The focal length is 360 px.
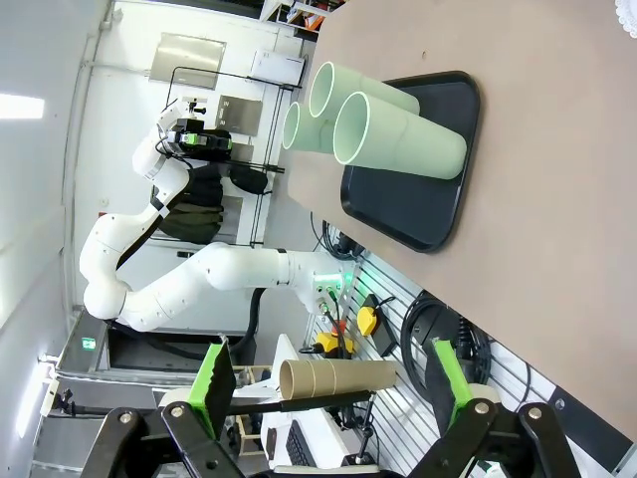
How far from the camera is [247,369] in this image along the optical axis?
352.0cm

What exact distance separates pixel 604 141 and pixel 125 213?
4550 mm

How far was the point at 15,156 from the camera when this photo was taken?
2.14m

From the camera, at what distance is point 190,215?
3.86m

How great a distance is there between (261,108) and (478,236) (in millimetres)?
4121

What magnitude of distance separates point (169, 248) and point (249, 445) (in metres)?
2.47

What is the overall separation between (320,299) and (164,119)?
0.64 meters

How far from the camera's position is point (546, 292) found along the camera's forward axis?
0.32 m

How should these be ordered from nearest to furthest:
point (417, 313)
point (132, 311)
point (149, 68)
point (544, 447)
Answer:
1. point (544, 447)
2. point (417, 313)
3. point (132, 311)
4. point (149, 68)

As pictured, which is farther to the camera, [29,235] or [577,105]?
[29,235]

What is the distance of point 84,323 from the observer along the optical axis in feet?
14.19

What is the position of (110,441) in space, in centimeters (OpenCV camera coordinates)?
(-6.3, 5.7, 8.6)

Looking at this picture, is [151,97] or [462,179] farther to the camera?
[151,97]

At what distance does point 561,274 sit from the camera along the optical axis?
301mm

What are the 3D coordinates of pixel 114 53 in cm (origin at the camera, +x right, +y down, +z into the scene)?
(-240.6, -235.5, 329.7)

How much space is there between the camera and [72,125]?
3275 millimetres

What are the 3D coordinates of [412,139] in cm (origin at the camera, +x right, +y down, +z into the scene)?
(10.5, -13.0, 39.0)

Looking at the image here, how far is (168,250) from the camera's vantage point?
4.11 m

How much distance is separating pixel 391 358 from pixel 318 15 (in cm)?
308.7

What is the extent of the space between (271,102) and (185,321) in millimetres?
2926

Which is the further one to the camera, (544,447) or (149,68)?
(149,68)

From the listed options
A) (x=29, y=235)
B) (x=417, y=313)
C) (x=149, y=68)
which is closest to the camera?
(x=417, y=313)

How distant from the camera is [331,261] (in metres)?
1.01
